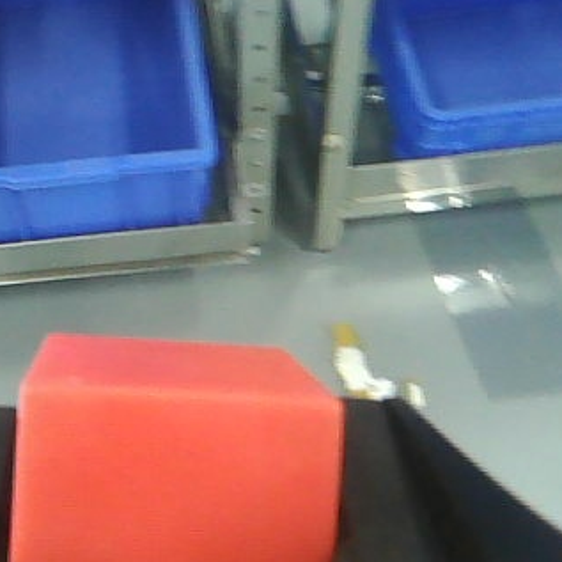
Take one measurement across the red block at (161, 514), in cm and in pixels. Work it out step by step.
True size ≈ 3.5 cm
Edges: (14, 504), (336, 526)
Apparent size = √((336 - 14)² + (526 - 504)²) = 323 px
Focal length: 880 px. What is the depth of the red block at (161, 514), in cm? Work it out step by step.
Depth = focal length × true size / apparent size = 880 × 3.5 / 323 = 9.5 cm
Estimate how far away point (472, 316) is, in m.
1.281
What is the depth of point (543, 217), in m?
1.373
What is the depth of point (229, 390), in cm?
9.5
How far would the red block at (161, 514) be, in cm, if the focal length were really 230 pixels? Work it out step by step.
Depth = focal length × true size / apparent size = 230 × 3.5 / 323 = 2.5 cm
